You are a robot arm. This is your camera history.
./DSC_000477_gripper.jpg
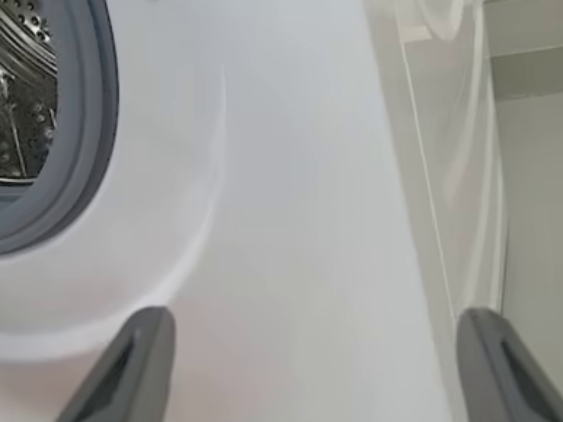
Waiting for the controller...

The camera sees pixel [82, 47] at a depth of 35.3 centimeters.
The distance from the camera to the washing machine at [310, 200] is 34.5 centimeters.
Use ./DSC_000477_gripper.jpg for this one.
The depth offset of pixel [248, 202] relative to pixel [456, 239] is -9.0 centimeters.
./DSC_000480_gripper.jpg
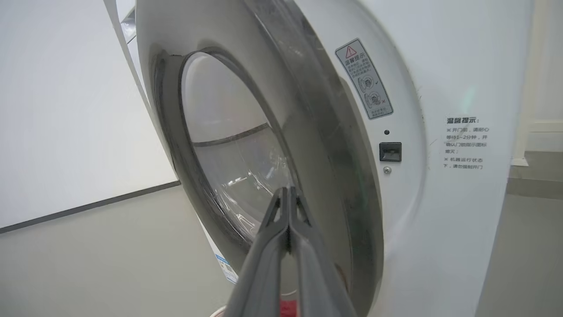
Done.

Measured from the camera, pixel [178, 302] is 68.6 centimeters away.
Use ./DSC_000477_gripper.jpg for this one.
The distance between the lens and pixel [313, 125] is 32.3 centimeters.
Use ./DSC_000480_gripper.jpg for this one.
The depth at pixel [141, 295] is 70.4 centimeters.
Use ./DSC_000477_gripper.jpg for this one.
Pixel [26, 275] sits 46.5 centimeters from the camera.
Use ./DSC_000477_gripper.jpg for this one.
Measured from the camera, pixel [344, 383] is 41.3 centimeters away.
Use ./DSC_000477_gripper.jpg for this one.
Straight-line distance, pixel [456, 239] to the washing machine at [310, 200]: 14.1 centimeters.
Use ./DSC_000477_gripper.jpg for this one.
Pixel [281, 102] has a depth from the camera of 32.1 centimeters.
